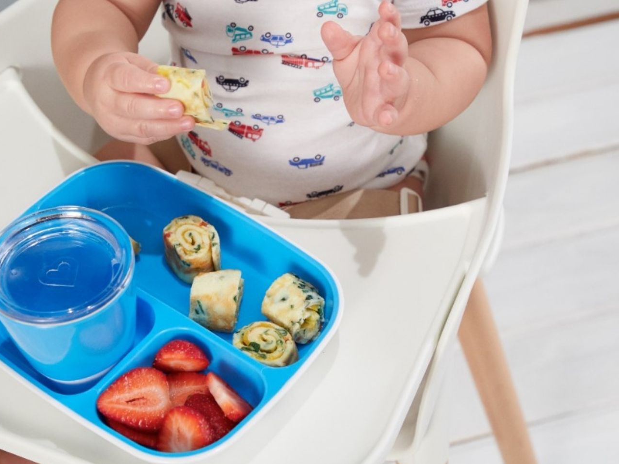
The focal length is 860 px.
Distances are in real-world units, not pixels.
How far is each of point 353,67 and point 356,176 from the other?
0.26 metres

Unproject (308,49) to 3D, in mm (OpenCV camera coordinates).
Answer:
(-1, -152, 716)

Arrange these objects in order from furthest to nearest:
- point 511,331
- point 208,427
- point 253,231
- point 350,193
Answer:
point 511,331 → point 350,193 → point 253,231 → point 208,427

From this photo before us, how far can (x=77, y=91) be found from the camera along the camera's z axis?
2.13 ft

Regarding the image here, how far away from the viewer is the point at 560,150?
137cm

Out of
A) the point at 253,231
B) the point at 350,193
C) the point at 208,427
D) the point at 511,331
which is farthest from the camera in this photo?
the point at 511,331

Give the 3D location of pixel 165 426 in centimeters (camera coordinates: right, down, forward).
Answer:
(-9, 12, 51)

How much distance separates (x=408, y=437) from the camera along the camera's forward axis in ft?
2.05

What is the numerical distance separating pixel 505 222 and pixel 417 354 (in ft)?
2.58

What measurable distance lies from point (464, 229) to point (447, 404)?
0.20 m

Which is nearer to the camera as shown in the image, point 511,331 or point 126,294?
point 126,294

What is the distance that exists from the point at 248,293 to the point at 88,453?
151mm

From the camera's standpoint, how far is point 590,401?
1116 millimetres

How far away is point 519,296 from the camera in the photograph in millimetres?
1209

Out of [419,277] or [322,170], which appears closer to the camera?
[419,277]

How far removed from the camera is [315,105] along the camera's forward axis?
74 centimetres

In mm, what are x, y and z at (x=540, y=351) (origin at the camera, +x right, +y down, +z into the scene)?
(311, 160, 1161)

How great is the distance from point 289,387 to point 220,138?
1.05 feet

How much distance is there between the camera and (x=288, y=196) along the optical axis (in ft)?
2.60

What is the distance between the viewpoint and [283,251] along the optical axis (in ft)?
1.92

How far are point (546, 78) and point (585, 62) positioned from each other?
0.26ft

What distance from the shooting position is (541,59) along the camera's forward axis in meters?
1.51

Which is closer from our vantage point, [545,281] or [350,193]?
[350,193]
